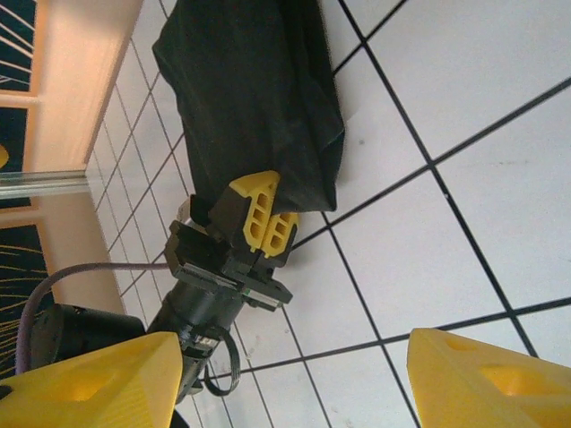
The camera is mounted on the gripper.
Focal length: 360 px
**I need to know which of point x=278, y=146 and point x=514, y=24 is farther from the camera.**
point x=278, y=146

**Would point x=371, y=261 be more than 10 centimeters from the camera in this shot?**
yes

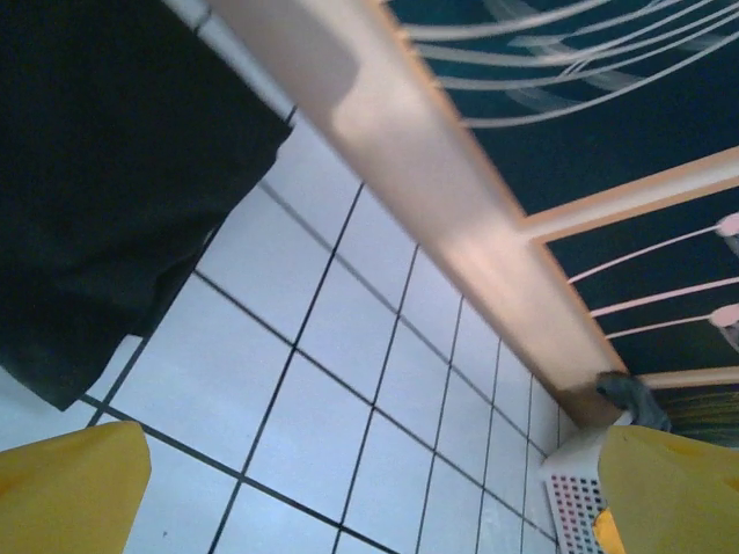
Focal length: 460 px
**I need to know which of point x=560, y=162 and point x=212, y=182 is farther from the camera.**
point x=560, y=162

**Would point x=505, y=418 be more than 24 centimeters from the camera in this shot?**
yes

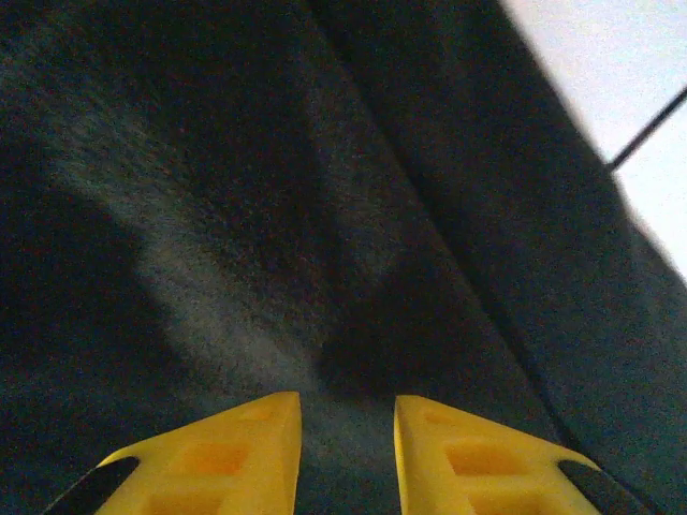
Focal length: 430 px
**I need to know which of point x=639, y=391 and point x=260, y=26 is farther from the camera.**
point x=639, y=391

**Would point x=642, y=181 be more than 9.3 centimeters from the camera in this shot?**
yes

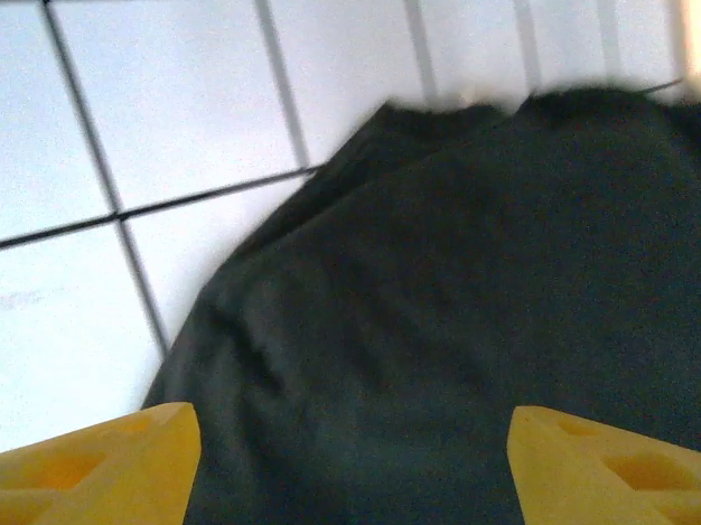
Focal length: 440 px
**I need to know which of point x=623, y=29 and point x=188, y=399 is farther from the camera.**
point x=623, y=29

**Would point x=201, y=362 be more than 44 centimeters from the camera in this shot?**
no

